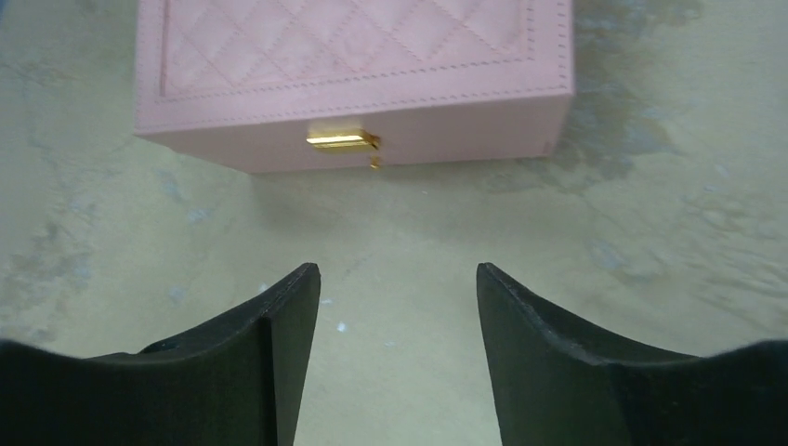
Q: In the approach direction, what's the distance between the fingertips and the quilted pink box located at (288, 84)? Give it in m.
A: 0.096
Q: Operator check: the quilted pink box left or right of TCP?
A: left
